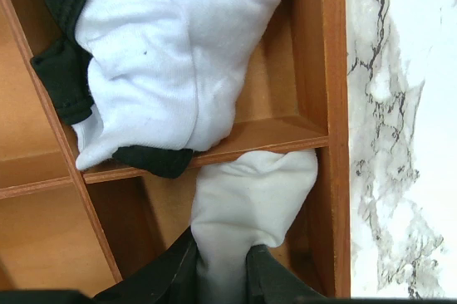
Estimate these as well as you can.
Relative to the gripper, the cream white garment seen at x=249, y=198 is on the right.
